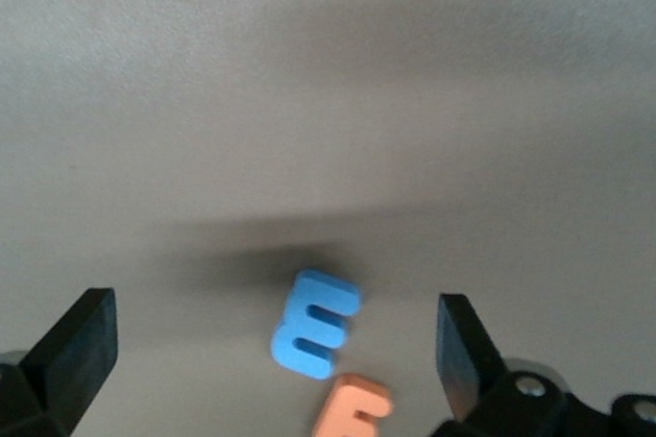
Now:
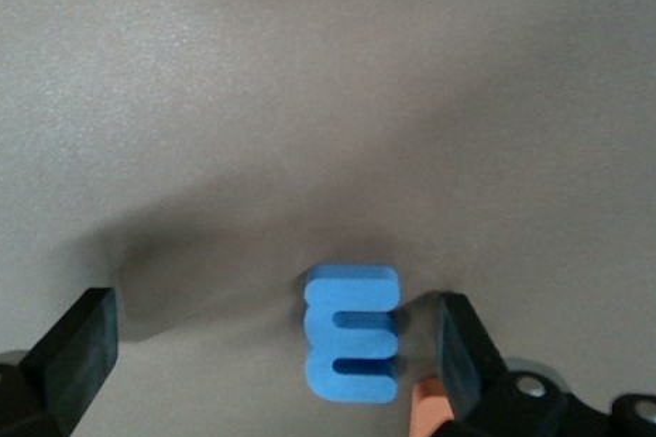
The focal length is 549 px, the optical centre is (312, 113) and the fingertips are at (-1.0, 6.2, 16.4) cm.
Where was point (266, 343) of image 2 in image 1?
[253, 306]
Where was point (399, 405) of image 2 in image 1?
[324, 385]
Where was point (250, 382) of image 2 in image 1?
[227, 332]
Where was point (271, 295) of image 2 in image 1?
[268, 277]
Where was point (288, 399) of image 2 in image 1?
[252, 354]
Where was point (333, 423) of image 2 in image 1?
[276, 383]
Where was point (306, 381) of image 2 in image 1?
[270, 345]
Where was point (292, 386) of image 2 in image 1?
[258, 346]
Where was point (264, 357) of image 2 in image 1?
[247, 315]
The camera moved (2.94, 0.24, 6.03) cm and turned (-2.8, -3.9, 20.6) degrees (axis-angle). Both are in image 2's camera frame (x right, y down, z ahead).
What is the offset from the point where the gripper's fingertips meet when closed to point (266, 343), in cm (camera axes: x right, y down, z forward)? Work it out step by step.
Same point in image 1: (253, 306)
Lens distortion: small
With the camera's turn undone = (253, 306) rotated by (2.8, 3.9, -20.6) degrees = (356, 278)
Disparity in x = 356 - 266 = 90 px
Pixels from centre = 356 - 312 = 44 px
Depth = (focal length * move right - pixels from centre * move ahead) / disparity = (549 * 2.94 - 44 * 6.03) / 90 = (1614.06 - 265.32) / 90 = 1348.74 / 90 = 15.0 cm
Right of the camera = (x - centre x) * depth / focal length = (266 - 312) * 15.0 / 549 = -1.3 cm
Down from the camera = (y - centre y) * depth / focal length = (343 - 113) * 15.0 / 549 = 6.3 cm
Offset = (right, down, depth) - fingertips = (-1.3, 6.3, 15.0) - (-1.0, 6.2, 16.4) = (-0.3, 0.1, -1.4) cm
Between the fingers? yes
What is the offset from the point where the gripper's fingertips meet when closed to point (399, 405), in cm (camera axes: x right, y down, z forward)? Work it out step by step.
Same point in image 1: (324, 385)
Lens distortion: small
With the camera's turn undone = (324, 385) rotated by (2.8, 3.9, -20.6) degrees = (449, 328)
Disparity in y = 328 - 405 = -77 px
Pixels from centre = 328 - 113 = 215 px
Depth = (focal length * move down - pixels from centre * move ahead) / disparity = (549 * 0.24 - 215 * 6.03) / (-77) = (131.76 - 1296.45) / (-77) = -1164.69 / (-77) = 15.1 cm
Right of the camera = (x - centre x) * depth / focal length = (399 - 312) * 15.1 / 549 = 2.4 cm
Down from the camera = (y - centre y) * depth / focal length = (405 - 113) * 15.1 / 549 = 8.0 cm
Offset = (right, down, depth) - fingertips = (2.4, 8.0, 15.1) - (-1.0, 6.2, 16.4) = (3.4, 1.8, -1.3) cm
Between the fingers? no
